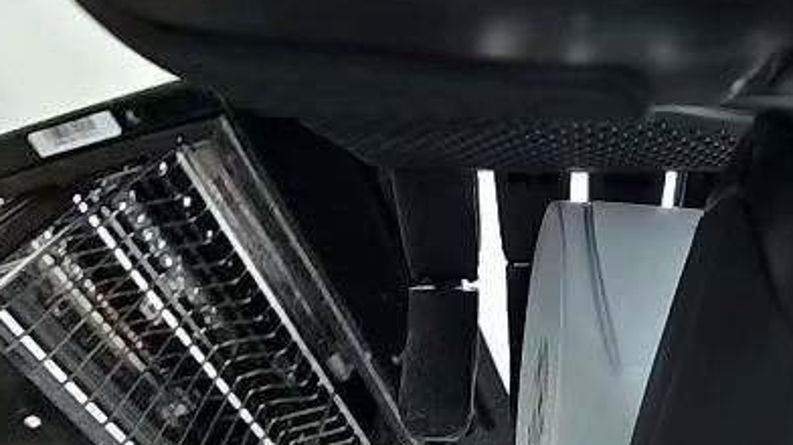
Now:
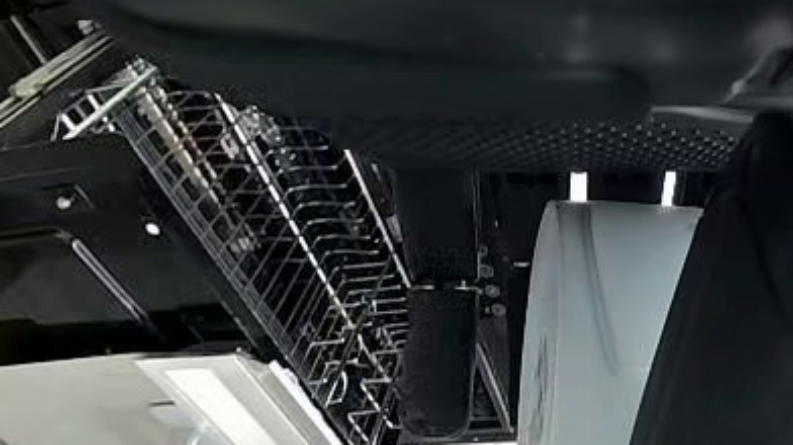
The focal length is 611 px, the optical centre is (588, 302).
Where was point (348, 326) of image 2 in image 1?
out of view
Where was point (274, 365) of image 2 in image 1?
out of view
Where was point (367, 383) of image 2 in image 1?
out of view
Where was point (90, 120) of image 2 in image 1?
out of view
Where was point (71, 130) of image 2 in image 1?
out of view
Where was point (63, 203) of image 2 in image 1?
out of view
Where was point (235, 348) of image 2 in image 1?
out of view
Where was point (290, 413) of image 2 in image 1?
out of view
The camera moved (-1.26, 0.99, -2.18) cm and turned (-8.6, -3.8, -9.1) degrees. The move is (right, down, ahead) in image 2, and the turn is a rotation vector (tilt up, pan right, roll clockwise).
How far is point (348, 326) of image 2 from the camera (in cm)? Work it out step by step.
In image 1: out of view, so can't triangulate
Depth ≈ 74.5 cm
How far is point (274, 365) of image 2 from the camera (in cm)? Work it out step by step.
In image 1: out of view, so can't triangulate
Depth ≈ 37.6 cm
